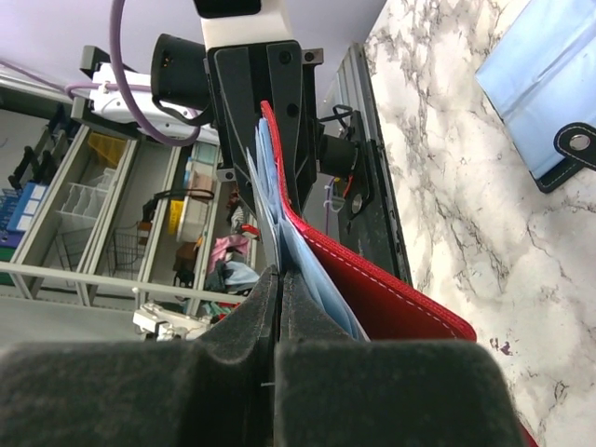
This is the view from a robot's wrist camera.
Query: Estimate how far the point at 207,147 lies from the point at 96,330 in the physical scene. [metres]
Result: 1.53 metres.
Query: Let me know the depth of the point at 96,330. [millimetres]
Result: 2445 millimetres.
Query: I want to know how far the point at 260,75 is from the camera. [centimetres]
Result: 23 centimetres.
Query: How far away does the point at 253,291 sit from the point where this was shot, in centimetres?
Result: 11 centimetres.
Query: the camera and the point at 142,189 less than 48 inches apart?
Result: No.
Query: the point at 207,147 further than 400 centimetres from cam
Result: No.
